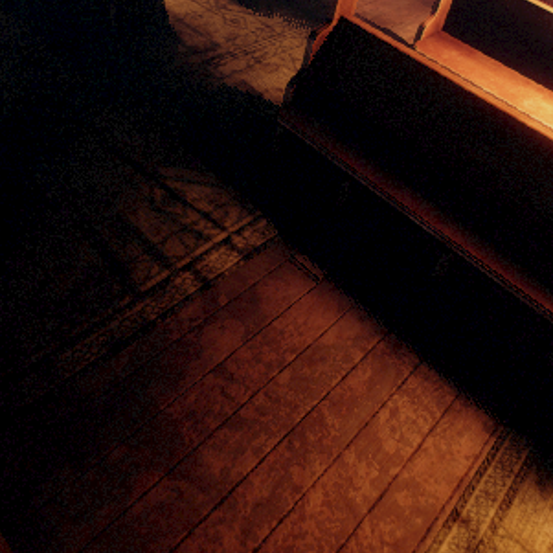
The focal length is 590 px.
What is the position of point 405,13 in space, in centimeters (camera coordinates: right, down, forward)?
(147, -299, 618)

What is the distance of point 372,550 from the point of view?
2.86m

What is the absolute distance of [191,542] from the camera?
109 inches

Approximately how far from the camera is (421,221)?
3.43 metres

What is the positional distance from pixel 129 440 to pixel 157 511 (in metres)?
0.34

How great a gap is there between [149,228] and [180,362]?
2.97 feet

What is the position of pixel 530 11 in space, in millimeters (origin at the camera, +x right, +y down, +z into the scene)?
(2068, -2138, 4347)

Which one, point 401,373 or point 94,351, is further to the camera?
point 401,373

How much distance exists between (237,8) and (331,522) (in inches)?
184

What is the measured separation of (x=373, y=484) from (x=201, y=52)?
3.71 meters

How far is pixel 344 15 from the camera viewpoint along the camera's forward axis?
3.63 meters

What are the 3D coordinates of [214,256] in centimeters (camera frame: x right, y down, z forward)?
(-37, -15, 365)

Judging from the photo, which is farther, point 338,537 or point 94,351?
point 94,351

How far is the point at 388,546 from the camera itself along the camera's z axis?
2877mm

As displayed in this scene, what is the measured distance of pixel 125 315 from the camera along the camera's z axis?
10.9ft

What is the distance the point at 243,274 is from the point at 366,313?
2.53ft

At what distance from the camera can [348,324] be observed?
3540 millimetres

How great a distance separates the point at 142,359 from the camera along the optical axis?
3.22 meters

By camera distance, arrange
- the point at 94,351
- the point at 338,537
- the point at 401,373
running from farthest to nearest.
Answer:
the point at 401,373
the point at 94,351
the point at 338,537

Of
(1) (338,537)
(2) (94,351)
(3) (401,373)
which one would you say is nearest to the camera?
(1) (338,537)

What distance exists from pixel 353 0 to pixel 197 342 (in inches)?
93.7

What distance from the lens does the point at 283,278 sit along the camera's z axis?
3667 mm
